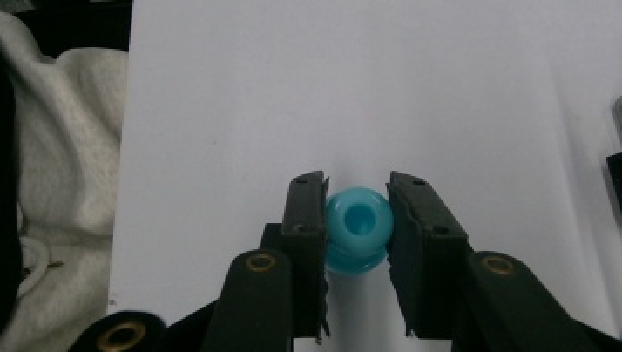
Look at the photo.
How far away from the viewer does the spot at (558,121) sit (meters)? 0.143
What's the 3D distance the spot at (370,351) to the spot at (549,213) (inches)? 3.2
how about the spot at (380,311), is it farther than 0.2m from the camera nope
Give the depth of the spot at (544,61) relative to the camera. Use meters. 0.150
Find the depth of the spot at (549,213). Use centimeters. 13.3
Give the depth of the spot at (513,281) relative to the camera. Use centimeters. 6.2
